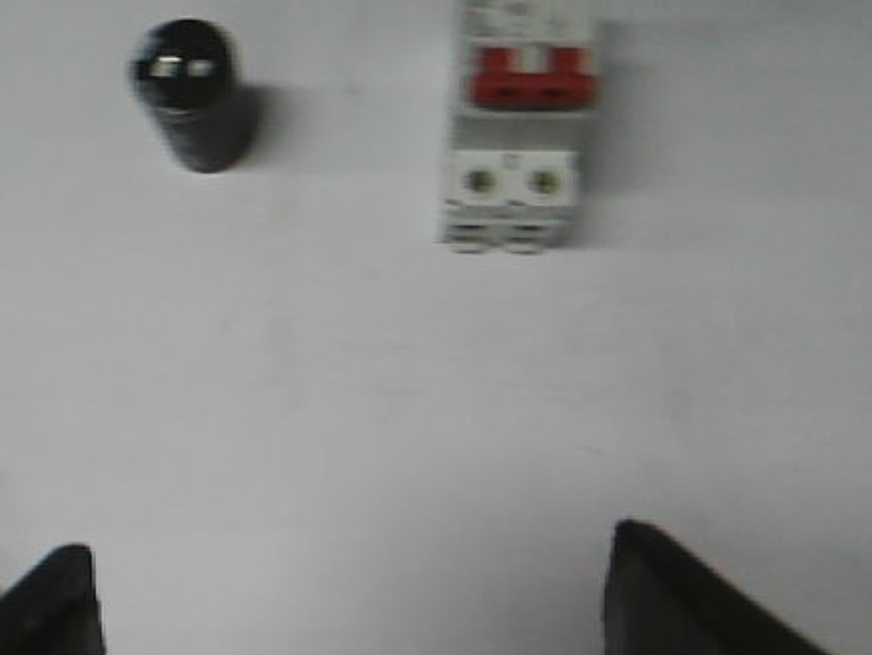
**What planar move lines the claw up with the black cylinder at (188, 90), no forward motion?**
Left by 0.05 metres, up by 0.04 metres

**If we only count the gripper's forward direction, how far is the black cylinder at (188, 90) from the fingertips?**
0.19 metres

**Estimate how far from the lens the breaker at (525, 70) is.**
0.25 metres

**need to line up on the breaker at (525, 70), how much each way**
Right by 0.04 metres, up by 0.05 metres

